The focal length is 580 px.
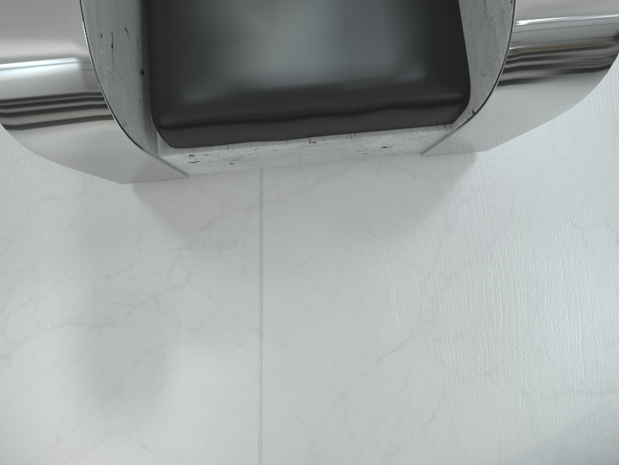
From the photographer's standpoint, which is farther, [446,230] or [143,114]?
[446,230]

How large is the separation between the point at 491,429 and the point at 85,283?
98 centimetres

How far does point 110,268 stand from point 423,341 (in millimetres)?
733

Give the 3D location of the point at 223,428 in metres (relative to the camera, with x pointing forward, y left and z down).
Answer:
(1.32, 0.20, 0.44)

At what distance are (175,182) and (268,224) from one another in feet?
0.76

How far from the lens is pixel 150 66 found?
35.7 inches

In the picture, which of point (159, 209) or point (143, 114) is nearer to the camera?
point (143, 114)

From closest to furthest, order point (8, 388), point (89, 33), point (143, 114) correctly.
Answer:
point (89, 33) < point (143, 114) < point (8, 388)

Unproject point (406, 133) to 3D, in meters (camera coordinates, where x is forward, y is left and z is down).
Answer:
(1.02, -0.17, -0.17)

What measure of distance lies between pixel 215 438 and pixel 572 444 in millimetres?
807

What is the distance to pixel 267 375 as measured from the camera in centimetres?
133

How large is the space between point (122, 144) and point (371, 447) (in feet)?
2.89

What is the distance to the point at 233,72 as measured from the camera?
895 millimetres

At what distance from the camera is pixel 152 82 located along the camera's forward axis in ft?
2.95

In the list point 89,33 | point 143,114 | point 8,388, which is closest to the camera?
point 89,33

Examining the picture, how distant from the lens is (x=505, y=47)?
75 centimetres

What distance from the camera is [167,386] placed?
132cm

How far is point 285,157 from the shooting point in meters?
1.16

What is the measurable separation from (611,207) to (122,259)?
112cm

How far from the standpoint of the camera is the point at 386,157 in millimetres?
1336

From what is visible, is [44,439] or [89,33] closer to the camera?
[89,33]

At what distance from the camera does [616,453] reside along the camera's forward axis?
1.34 m

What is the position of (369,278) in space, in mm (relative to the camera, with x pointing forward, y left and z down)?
(1333, -136, 104)
